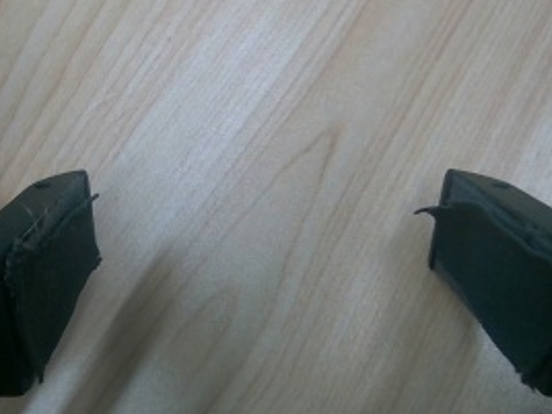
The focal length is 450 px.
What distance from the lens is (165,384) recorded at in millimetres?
100

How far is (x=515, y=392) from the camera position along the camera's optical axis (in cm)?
9.6

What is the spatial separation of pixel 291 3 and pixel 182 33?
0.034 meters

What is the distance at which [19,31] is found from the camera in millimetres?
141

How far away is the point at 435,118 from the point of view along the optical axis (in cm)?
11.9

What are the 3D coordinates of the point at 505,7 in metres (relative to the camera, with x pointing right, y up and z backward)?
(0.063, 0.055, -0.129)

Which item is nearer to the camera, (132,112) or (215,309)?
(215,309)

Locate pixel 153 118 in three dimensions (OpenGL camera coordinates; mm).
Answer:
(-35, 25, -125)

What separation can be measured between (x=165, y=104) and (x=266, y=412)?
0.085m

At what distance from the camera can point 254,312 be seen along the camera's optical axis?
0.343 feet

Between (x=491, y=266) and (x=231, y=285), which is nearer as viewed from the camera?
(x=491, y=266)

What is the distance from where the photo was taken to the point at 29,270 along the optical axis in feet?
0.218

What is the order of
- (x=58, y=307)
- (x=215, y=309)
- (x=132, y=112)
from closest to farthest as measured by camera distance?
(x=58, y=307) → (x=215, y=309) → (x=132, y=112)

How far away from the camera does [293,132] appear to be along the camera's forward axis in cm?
12.0

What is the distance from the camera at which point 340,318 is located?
103mm

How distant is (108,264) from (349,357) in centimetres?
6.2

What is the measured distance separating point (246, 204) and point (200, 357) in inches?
1.51

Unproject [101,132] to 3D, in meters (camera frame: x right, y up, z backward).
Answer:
(-0.050, 0.021, -0.124)

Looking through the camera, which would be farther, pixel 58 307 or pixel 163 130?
pixel 163 130

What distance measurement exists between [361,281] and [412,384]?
24mm

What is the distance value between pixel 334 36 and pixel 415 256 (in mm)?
66

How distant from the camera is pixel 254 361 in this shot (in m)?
0.101

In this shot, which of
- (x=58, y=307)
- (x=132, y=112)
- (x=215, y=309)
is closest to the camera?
(x=58, y=307)
